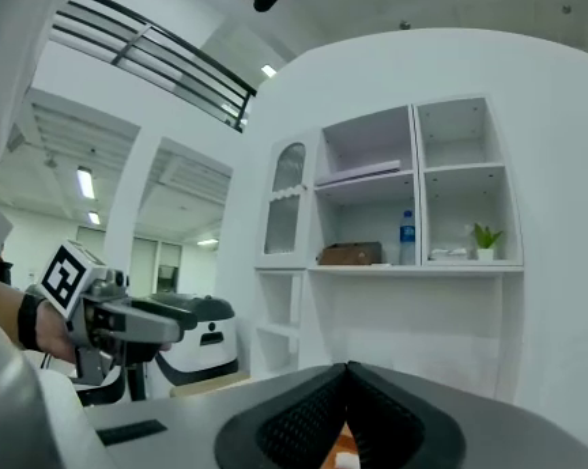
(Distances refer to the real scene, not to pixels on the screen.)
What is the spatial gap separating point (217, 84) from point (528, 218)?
338.0cm

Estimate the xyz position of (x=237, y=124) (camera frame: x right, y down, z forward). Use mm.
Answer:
(-762, -1394, 2566)

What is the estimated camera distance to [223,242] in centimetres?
195.4

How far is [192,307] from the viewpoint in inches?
46.00

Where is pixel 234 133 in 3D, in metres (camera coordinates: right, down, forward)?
(-0.679, -1.097, 2.231)

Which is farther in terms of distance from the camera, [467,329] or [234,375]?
[234,375]

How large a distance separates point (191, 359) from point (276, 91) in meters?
2.455

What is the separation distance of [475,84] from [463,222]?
2.418ft

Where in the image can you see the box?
[339,439]

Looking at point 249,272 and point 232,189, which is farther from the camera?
point 232,189

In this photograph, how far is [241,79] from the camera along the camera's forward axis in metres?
2.549

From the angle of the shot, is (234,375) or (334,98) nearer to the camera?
(234,375)

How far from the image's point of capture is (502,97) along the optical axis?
21.06 inches

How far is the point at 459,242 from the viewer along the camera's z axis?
59.7 cm

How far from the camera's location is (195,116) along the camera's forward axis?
6.478ft

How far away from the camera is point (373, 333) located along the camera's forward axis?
2.533ft

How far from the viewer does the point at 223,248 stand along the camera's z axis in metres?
1.930

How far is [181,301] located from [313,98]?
1684 millimetres
